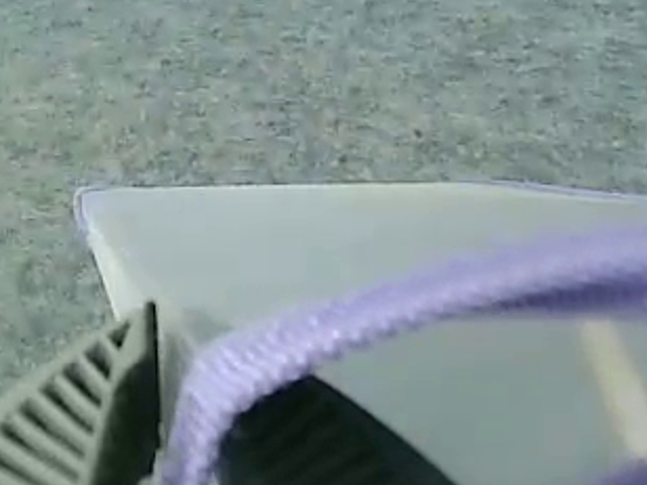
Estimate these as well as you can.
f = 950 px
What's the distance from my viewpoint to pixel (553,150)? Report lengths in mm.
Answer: 335 millimetres.
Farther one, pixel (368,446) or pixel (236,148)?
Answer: Pixel (236,148).
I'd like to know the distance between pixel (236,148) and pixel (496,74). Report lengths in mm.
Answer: 103 millimetres.
